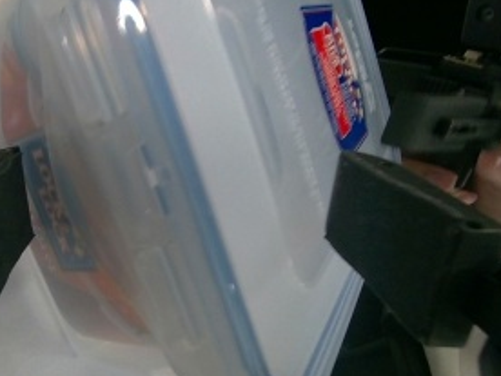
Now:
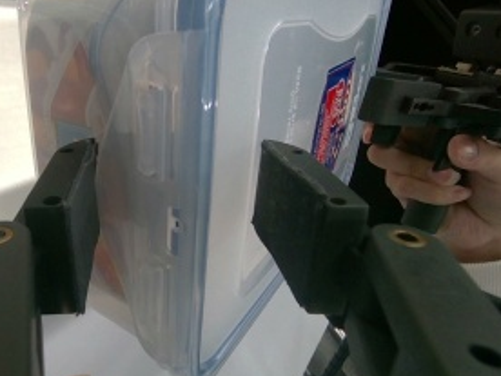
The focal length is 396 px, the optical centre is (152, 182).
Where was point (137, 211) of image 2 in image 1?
moved
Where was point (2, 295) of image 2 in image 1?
on the gripper
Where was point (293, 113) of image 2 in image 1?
moved
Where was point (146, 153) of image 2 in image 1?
moved
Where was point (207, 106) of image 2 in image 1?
moved
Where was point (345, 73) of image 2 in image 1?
moved
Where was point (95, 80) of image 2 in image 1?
moved
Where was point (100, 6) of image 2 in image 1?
moved
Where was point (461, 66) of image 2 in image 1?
moved
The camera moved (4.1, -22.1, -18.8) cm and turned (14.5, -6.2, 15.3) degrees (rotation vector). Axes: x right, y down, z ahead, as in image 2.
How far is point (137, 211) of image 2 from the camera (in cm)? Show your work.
Same point in image 1: it moved, so can't triangulate
Estimated depth ≈ 11.9 cm
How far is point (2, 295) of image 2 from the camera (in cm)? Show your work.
Same point in image 1: it moves with the camera, so can't triangulate
Estimated depth ≈ 6.1 cm
